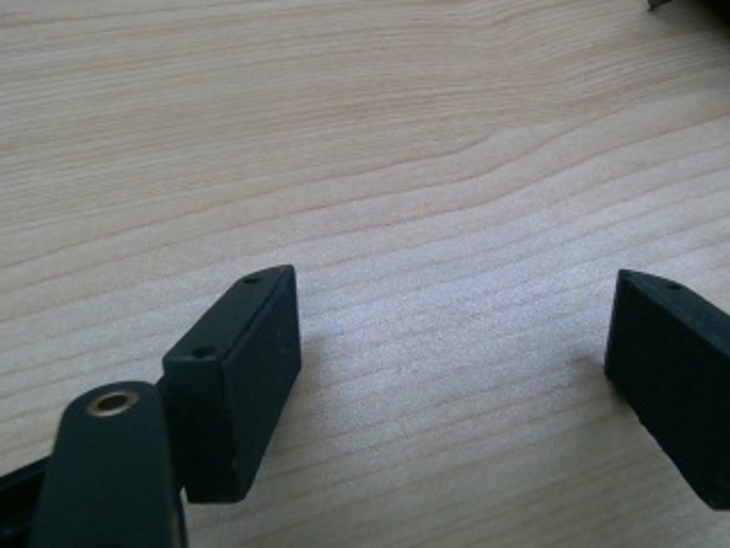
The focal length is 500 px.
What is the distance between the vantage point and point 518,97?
146mm

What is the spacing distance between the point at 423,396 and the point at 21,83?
0.508 ft

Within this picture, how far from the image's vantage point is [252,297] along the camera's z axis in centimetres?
8.1

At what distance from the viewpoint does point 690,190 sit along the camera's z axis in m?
0.125

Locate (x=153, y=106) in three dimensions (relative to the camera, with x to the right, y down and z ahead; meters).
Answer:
(-0.062, -0.050, 0.152)

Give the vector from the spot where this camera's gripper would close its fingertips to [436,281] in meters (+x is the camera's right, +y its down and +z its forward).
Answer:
(-0.002, -0.006, 0.006)

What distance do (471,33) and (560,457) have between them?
13.3 centimetres

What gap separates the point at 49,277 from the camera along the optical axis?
0.126m

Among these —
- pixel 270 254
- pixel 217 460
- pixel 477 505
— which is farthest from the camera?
pixel 270 254

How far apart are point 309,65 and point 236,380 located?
120mm

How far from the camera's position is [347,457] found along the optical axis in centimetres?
10.0

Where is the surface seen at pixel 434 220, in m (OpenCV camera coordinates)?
(0.018, -0.014, 0.127)

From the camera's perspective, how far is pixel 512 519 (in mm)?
92

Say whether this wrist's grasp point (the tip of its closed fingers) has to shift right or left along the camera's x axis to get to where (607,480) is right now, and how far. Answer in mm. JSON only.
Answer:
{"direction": "right", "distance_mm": 29}

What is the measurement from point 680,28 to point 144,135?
17.4 cm

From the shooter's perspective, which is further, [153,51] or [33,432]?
[153,51]

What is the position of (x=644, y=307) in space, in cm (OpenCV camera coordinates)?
(4.7, 0.6, 7.9)

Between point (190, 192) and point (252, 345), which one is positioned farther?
point (190, 192)

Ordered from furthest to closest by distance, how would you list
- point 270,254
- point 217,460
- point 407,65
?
point 407,65, point 270,254, point 217,460

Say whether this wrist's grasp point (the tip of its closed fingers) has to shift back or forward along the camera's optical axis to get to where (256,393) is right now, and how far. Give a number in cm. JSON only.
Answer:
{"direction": "back", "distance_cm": 3.8}

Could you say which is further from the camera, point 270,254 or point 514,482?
point 270,254

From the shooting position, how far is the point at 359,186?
13.3 centimetres

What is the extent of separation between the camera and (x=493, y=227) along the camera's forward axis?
12.4 centimetres

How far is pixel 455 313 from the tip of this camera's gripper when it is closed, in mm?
3

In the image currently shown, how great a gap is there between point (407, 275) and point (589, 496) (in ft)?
0.199

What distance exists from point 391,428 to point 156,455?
56mm

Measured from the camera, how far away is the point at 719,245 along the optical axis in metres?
0.117
